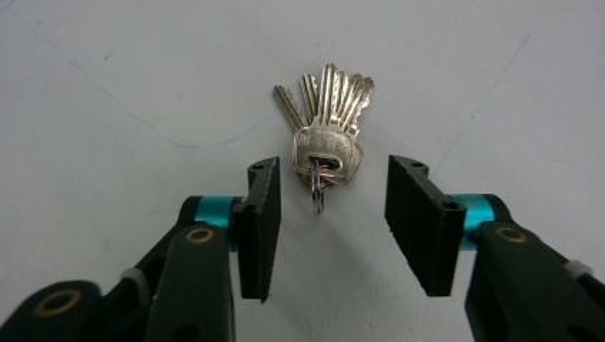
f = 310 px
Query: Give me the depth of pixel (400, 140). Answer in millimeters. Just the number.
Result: 134
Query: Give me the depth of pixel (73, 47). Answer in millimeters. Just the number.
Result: 139
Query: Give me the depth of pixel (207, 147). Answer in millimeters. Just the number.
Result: 130
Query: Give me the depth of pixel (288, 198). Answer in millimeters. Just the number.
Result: 126
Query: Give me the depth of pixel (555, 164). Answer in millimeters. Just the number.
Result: 135
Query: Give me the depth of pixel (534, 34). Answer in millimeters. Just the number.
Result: 150
